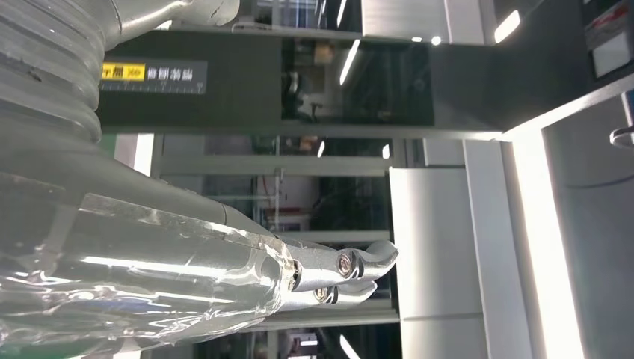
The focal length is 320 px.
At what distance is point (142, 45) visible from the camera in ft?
1.534

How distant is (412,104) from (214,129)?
30.1cm

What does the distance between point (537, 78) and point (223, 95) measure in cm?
44.7

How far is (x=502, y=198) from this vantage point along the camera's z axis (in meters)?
2.943

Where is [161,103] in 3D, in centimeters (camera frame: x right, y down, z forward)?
(-22.4, -11.5, 46.2)

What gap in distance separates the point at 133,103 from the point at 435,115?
0.449m

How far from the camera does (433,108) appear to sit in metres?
0.500

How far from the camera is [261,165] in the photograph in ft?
9.621

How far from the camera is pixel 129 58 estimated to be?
0.464m

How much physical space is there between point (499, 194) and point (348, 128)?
2962mm

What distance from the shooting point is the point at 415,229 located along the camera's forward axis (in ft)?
9.519

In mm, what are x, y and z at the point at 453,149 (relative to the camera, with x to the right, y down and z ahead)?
(1326, -323, 3128)

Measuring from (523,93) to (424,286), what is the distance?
2.614 meters

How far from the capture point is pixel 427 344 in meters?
2.691

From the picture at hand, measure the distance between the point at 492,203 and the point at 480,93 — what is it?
2783 mm

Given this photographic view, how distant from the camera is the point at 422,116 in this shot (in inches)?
19.57

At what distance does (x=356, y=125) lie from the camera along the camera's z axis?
1.597ft

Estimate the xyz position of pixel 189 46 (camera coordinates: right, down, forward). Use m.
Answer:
(-0.188, -0.202, 0.473)
